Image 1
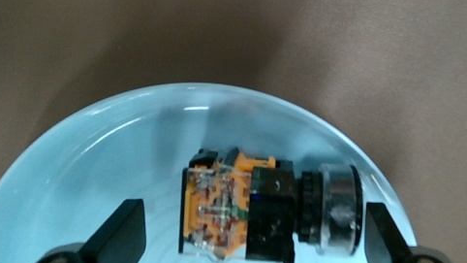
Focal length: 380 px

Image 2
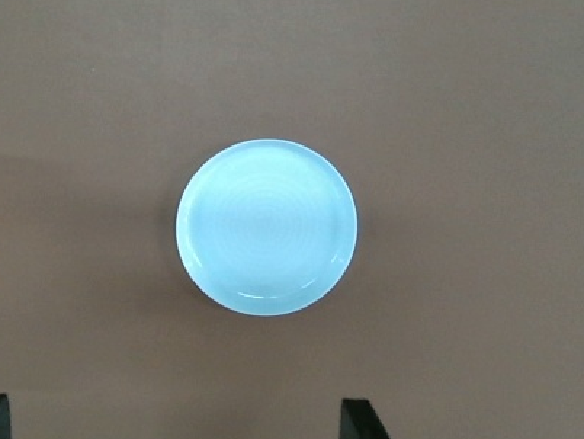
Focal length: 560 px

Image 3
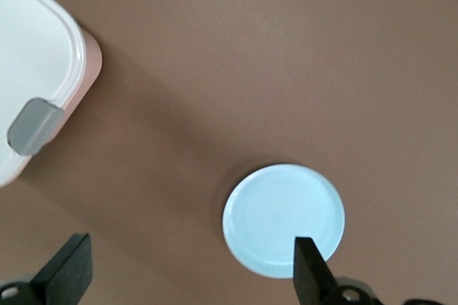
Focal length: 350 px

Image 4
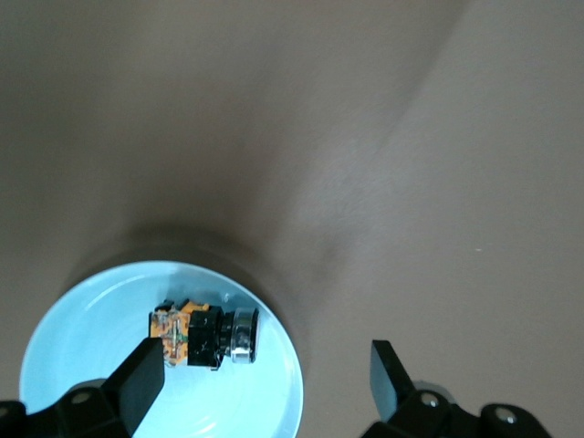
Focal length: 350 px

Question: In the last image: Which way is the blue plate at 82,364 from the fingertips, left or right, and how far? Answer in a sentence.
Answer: My estimate is 13.7 centimeters left.

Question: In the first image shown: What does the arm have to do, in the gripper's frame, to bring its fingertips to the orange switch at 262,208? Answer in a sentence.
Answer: The move is 0.3 centimeters right, 1.5 centimeters up and 2.7 centimeters back.

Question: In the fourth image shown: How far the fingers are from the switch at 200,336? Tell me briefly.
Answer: Close to 7.0 centimeters.

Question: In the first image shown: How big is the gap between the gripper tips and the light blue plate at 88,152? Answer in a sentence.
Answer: The light blue plate at 88,152 is 7.6 centimeters away.

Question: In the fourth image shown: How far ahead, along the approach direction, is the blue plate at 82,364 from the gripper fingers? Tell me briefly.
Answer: 7.7 centimeters along the approach axis.

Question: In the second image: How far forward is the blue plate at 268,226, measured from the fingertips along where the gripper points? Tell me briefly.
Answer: About 42.5 centimeters, forward only.

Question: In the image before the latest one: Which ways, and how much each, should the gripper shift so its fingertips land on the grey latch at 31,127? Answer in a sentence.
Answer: Shift 18.4 centimeters left, 2.7 centimeters up and 20.4 centimeters forward.

